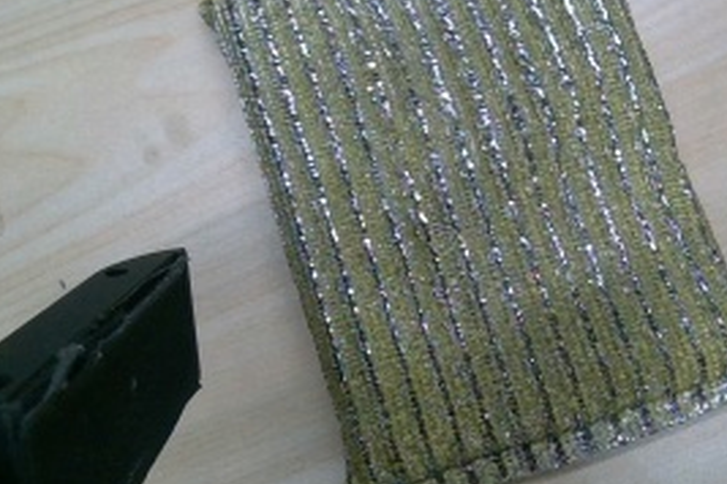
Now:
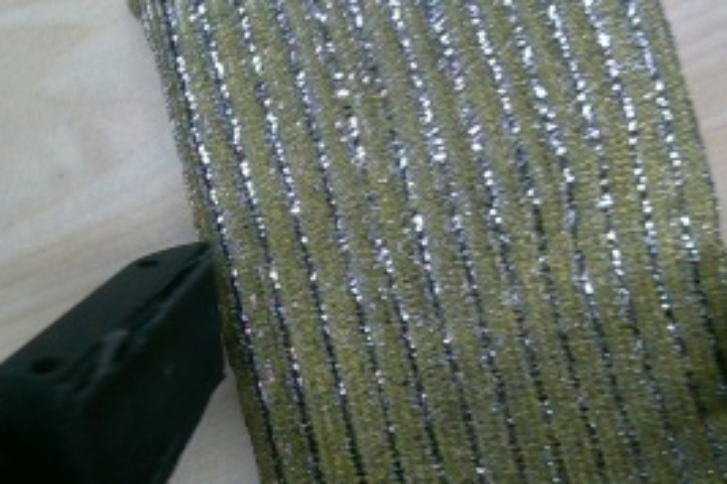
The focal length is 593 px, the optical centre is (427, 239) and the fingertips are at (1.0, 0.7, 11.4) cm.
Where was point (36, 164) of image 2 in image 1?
[134, 146]
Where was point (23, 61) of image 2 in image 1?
[120, 67]
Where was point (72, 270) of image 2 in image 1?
[164, 226]
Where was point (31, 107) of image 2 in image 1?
[127, 102]
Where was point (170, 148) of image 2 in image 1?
[237, 123]
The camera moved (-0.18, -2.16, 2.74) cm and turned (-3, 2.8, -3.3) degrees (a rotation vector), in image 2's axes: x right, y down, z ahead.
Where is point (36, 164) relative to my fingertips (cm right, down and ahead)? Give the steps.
Match in image 1: (134, 146)
Lens distortion: small
Without the rotation = (134, 146) rotated by (3, -2.8, 3.3) degrees = (101, 93)
Disparity in y = 93 - 164 = -71 px
Pixels from centre = 93 - 239 = -146 px
Depth = (focal length × move down - pixels from centre × move ahead) / disparity = (593 × (-2.16) - (-146) × 2.74) / (-71) = (-1280.88 - (-400.04)) / (-71) = -880.84 / (-71) = 12.4 cm
Right of the camera = (x - centre x) × depth / focal length = (36 - 427) × 12.4 / 593 = -8.2 cm
Down from the camera = (y - centre y) × depth / focal length = (164 - 239) × 12.4 / 593 = -1.6 cm
From the fingertips = (right, down, depth) - fingertips = (-8.2, -1.6, 12.4) - (1.0, 0.7, 11.4) = (-9.2, -2.3, 1.0) cm
Between the fingers? no
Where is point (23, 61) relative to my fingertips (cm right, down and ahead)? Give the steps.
Match in image 1: (120, 67)
Lens distortion: small
Without the rotation = (120, 67) rotated by (3, -2.8, 3.3) degrees = (88, 8)
Disparity in x = 88 - 23 = 65 px
Pixels from centre = 88 - 427 = -339 px
Depth = (focal length × move right - pixels from centre × move ahead) / disparity = (593 × (-0.18) - (-339) × 2.74) / 65 = (-106.74 - (-928.86)) / 65 = 822.12 / 65 = 12.6 cm
Right of the camera = (x - centre x) × depth / focal length = (23 - 427) × 12.6 / 593 = -8.6 cm
Down from the camera = (y - centre y) × depth / focal length = (61 - 239) × 12.6 / 593 = -3.8 cm
From the fingertips = (right, down, depth) - fingertips = (-8.6, -3.8, 12.6) - (1.0, 0.7, 11.4) = (-9.6, -4.5, 1.2) cm
Between the fingers? no
